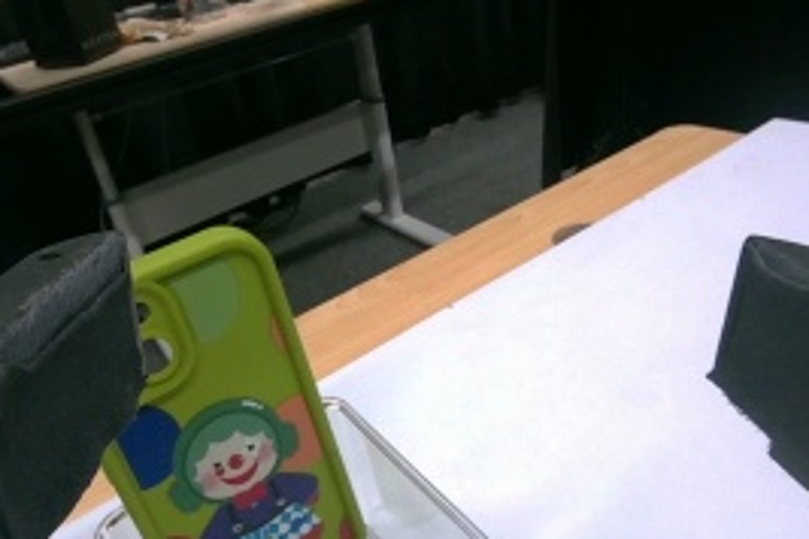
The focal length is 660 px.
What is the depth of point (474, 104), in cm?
263.5
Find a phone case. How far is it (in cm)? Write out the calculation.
Position in the image: (222, 464)
Edge pixels: (111, 477), (319, 404)
Size in pixels = √((319 - 111)² + (477 - 404)²) = 220 px
Real size ≈ 7.4 cm
Depth = focal length × real size / size in pixels = 660 × 7.4 / 220 = 22.2 cm
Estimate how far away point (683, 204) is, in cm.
50.1
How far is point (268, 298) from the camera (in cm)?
22.3
